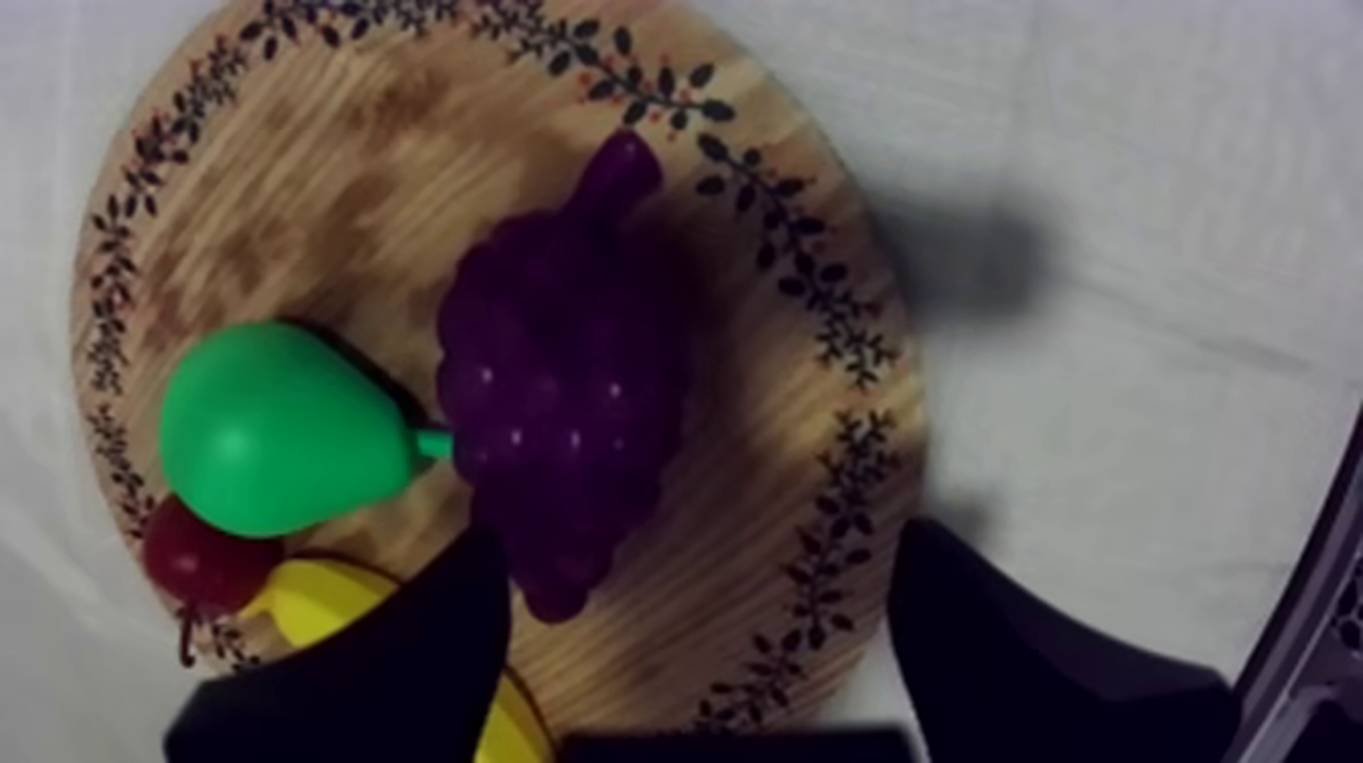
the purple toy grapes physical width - 64 mm.
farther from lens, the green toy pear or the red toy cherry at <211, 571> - The red toy cherry.
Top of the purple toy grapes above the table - 56 mm.
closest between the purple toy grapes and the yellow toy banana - The purple toy grapes.
